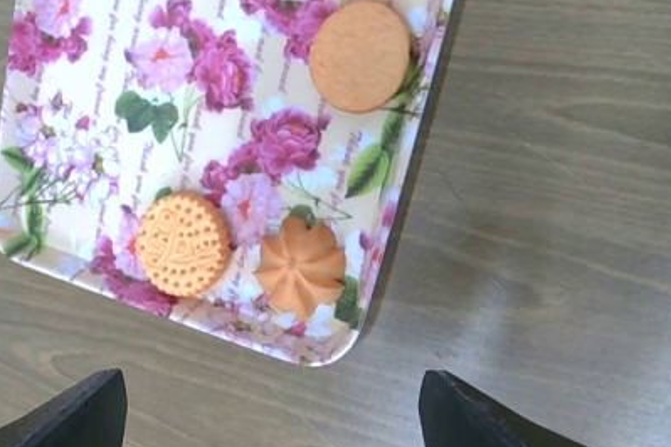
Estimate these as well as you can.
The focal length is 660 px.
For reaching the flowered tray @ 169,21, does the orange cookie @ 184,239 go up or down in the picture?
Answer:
Up.
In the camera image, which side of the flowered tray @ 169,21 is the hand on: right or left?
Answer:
Right.
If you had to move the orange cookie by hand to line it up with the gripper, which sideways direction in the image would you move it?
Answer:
Right.
